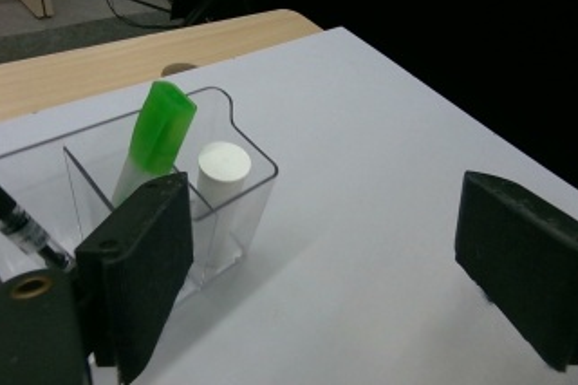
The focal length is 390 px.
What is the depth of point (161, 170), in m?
0.192
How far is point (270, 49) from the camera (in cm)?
46.0
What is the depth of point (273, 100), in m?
0.396
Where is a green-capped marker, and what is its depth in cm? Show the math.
Location: (165, 118)
Opposite edges: (132, 139), (174, 157)
Apparent span = sqrt((174 - 132)**2 + (157 - 139)**2) = 46 px
Actual span ~ 2.0 cm
Depth = focal length * actual span / apparent span = 390 * 2.0 / 46 = 17.0 cm
